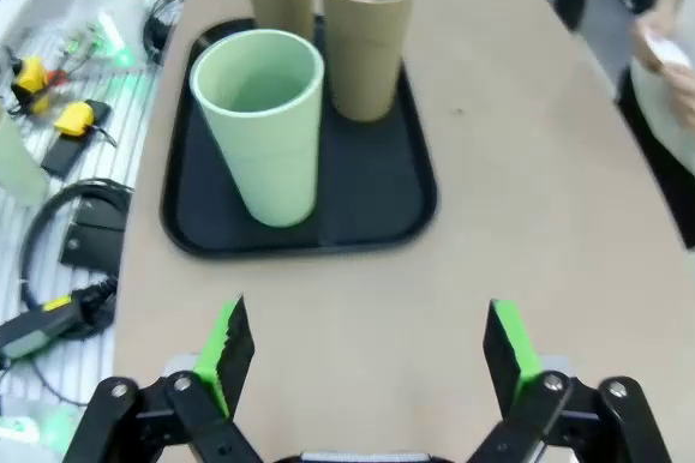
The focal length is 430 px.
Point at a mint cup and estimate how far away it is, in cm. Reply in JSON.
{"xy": [265, 120], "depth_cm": 25.8}
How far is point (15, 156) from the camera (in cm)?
47.3
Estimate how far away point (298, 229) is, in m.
0.390
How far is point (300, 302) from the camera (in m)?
0.355
